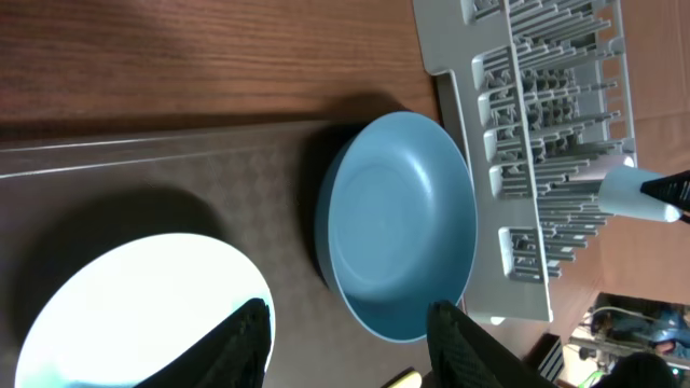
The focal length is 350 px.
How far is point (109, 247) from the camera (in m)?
0.205
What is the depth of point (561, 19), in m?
0.540
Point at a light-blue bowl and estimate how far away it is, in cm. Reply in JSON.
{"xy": [396, 208], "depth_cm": 36.7}
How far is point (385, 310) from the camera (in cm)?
32.6
